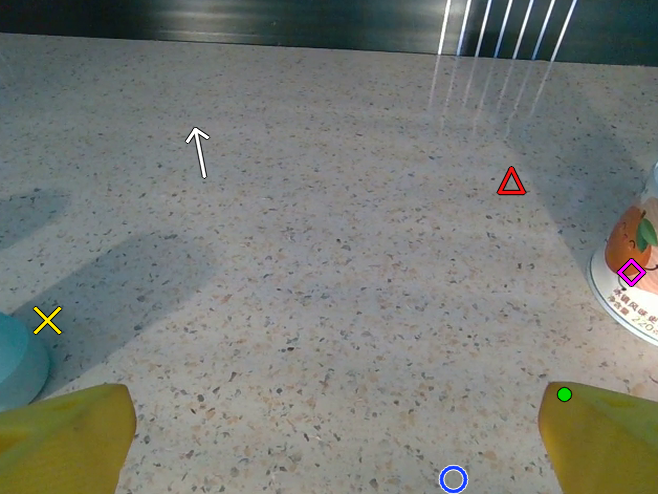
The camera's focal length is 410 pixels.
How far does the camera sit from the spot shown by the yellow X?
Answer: Approx. 198 mm.
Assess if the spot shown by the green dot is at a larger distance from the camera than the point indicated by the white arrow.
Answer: No.
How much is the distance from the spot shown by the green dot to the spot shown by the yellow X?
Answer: Approx. 218 mm.
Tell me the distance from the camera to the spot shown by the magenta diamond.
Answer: Approx. 185 mm.
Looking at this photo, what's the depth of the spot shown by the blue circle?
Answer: Approx. 150 mm.
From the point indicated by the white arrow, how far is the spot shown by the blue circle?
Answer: Approx. 286 mm.
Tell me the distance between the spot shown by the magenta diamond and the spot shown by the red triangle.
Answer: Approx. 106 mm.
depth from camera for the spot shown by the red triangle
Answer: Approx. 273 mm.
